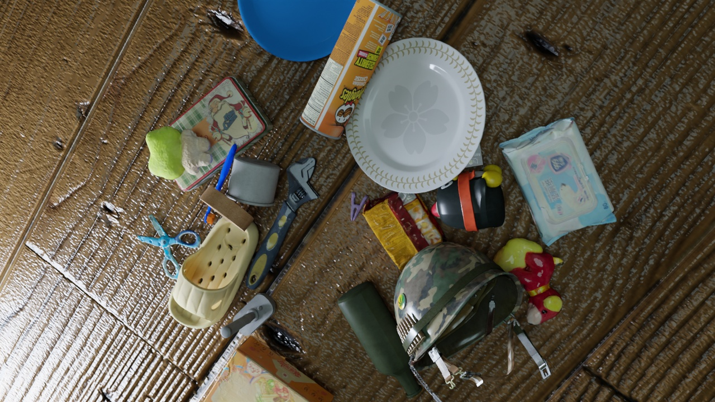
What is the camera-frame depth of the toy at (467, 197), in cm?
80.3
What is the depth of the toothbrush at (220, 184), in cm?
91.1
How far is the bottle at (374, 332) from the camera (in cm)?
88.3
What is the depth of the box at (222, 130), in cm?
90.8
